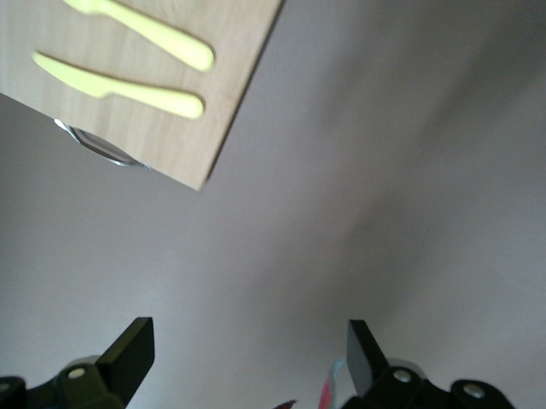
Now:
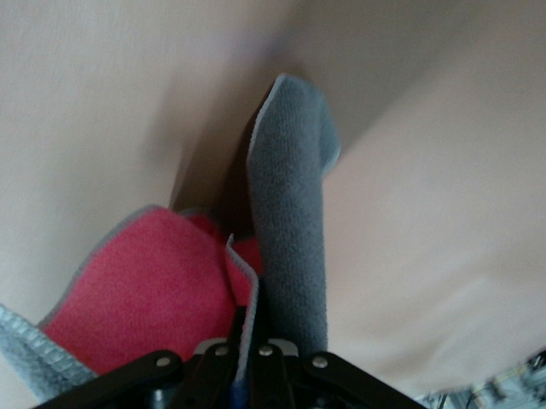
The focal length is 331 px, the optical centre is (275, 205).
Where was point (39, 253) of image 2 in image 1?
[256, 278]
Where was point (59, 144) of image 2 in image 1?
[283, 215]
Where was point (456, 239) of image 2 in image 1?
out of view
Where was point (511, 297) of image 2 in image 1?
out of view
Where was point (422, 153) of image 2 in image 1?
[522, 222]
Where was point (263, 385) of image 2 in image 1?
on the gripper
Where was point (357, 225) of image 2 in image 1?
[472, 275]
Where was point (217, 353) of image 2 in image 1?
on the gripper
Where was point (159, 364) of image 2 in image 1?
on the gripper
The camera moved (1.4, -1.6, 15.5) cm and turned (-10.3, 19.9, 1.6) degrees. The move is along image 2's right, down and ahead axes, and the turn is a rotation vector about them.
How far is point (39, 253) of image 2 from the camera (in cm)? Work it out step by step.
Same point in image 1: (256, 278)
Lens distortion: small
Corrected for the turn = (256, 278) rotated by (10.3, -19.9, -1.6) degrees = (136, 222)
Parallax in x = 136 - 39 = 97 px
Pixels from centre = 136 - 275 = -139 px
Depth = (focal length * move right - pixels from centre * move ahead) / parallax = (331 * 1.4 - (-139) * 15.5) / 97 = (463.4 - (-2154.5)) / 97 = 2617.9 / 97 = 27.0 cm
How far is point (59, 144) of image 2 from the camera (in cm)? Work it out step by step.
Same point in image 1: (283, 215)
Lens distortion: small
Corrected for the turn = (283, 215) rotated by (10.3, -19.9, -1.6) degrees = (163, 155)
Parallax in x = 163 - 59 = 104 px
Pixels from centre = 163 - 275 = -112 px
Depth = (focal length * move right - pixels from centre * move ahead) / parallax = (331 * 1.4 - (-112) * 15.5) / 104 = (463.4 - (-1736)) / 104 = 2199.4 / 104 = 21.1 cm
